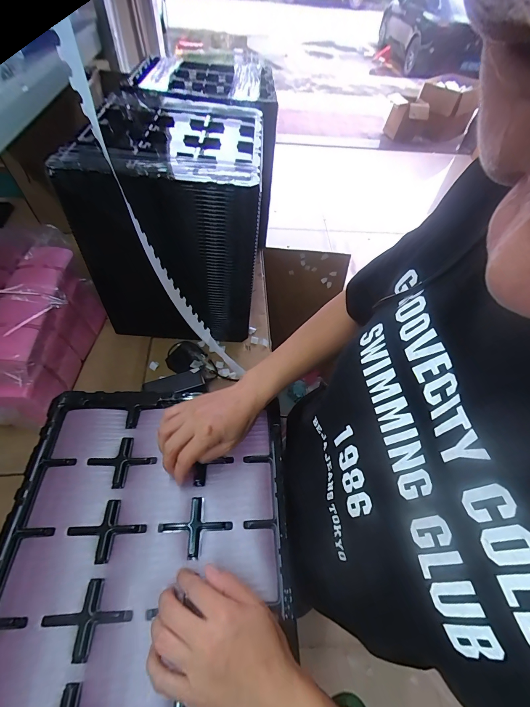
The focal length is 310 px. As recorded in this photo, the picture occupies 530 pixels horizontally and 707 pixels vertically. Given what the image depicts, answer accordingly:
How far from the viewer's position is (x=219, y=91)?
746 mm

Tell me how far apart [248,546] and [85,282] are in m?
0.665

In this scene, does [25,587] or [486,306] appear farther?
[25,587]

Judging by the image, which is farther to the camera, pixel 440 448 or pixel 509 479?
pixel 440 448

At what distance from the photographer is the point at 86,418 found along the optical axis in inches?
17.94

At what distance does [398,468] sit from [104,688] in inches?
13.93

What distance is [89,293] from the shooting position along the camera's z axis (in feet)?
2.441

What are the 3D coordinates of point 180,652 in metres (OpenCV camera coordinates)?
(-0.075, 0.265, 0.276)

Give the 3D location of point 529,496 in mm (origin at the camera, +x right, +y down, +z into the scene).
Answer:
(136, 73, 160)

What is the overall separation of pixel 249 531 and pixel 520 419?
331mm

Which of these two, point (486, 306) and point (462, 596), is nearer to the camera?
point (462, 596)

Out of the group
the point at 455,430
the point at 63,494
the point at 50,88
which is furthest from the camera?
the point at 50,88

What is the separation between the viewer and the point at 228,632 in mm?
282

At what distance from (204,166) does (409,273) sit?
0.419 m

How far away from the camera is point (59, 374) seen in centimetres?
63.1

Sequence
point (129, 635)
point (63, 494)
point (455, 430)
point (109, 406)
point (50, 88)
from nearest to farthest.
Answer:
point (455, 430) < point (129, 635) < point (63, 494) < point (109, 406) < point (50, 88)

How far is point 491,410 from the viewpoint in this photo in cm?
18.0

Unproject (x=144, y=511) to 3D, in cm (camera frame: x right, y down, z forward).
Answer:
(-15.2, 19.9, 39.3)

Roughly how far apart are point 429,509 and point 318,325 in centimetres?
29.9

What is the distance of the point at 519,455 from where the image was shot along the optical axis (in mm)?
167

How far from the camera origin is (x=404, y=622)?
223 mm

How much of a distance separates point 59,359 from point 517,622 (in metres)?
0.724

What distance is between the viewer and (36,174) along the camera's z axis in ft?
2.776
